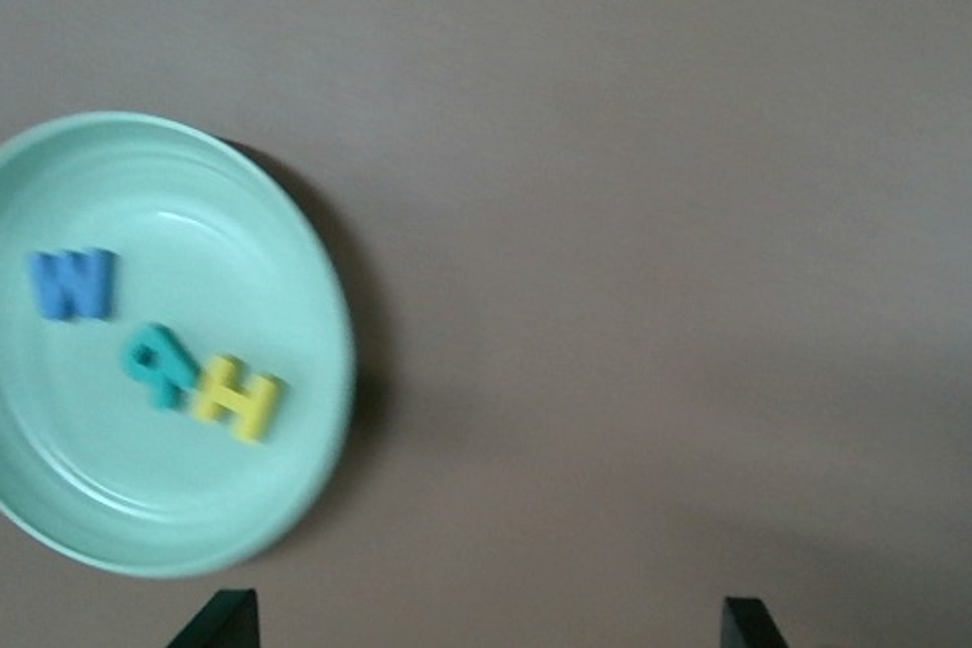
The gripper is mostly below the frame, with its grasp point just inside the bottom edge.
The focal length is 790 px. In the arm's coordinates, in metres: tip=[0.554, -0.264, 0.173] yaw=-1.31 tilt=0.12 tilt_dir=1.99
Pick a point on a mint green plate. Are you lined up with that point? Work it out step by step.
Mint green plate: at (132, 487)
Going straight down, the gripper lands at: (567, 438)
Error right in the picture ≈ -0.204 m
Error up in the picture ≈ -0.024 m
Picture right, in the arm's axes = (cos(yaw), sin(yaw)) = (cos(-1.31), sin(-1.31)) = (0.258, -0.966)
Picture up, in the arm's axes = (-sin(yaw), cos(yaw)) = (0.966, 0.258)
Move = error right · picture right + error up · picture up = -0.204 · (0.258, -0.966) + (-0.024) · (0.966, 0.258) = (-0.076, 0.191) m
New position = tip + move = (0.554, -0.264) + (-0.076, 0.191) = (0.478, -0.073) m
Distance to move = √((-0.076)² + 0.191²) = 0.206 m
Lined up (within 0.02 m)? 0.206 ≥ 0.02, so no
